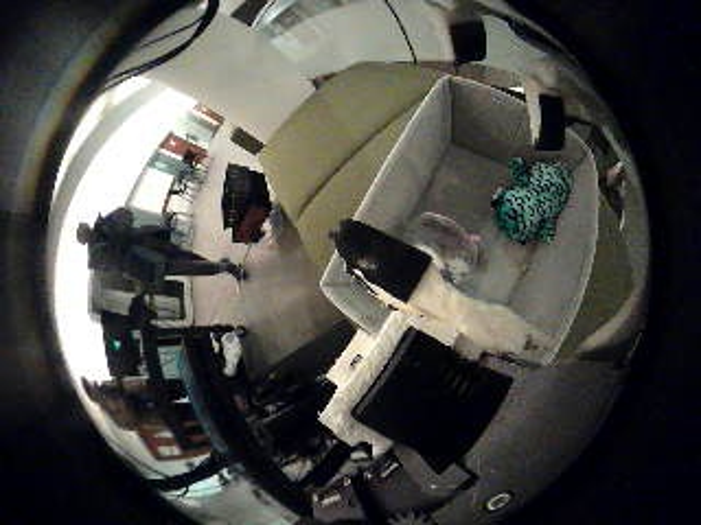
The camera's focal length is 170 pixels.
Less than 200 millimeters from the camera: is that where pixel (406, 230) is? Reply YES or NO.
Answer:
NO
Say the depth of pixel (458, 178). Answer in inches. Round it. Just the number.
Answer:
10
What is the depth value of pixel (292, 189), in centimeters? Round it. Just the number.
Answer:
51
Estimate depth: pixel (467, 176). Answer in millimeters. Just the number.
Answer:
239
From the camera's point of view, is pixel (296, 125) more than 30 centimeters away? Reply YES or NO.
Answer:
YES
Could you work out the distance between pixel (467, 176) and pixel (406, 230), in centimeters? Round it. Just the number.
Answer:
16
